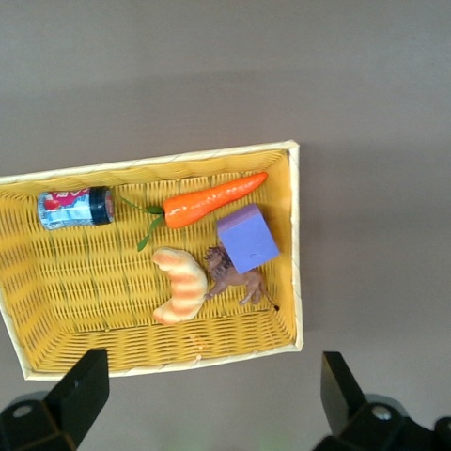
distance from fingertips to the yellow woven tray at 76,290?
about 42 centimeters
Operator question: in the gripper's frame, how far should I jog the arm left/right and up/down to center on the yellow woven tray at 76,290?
22 centimeters left, 7 centimeters down
